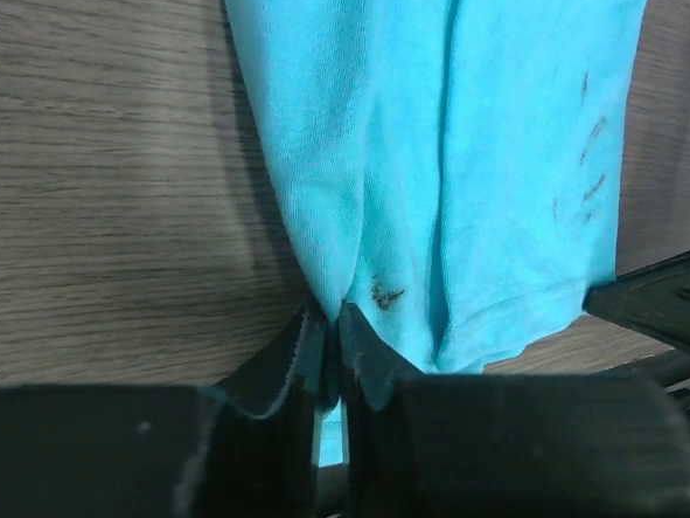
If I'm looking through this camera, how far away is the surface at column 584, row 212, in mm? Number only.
211
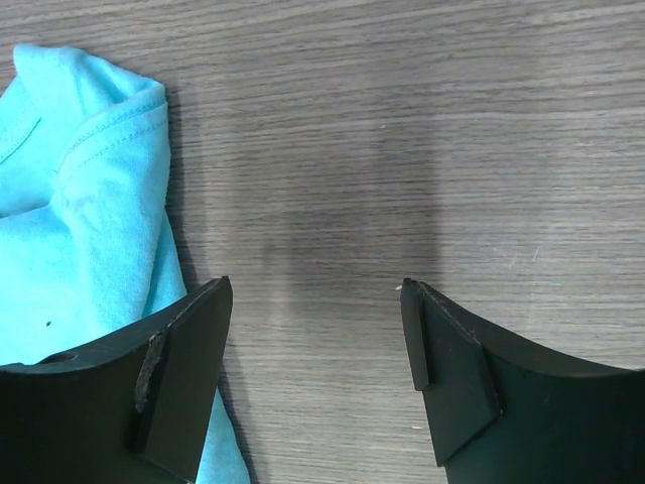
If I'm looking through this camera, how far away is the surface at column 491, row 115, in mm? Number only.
144
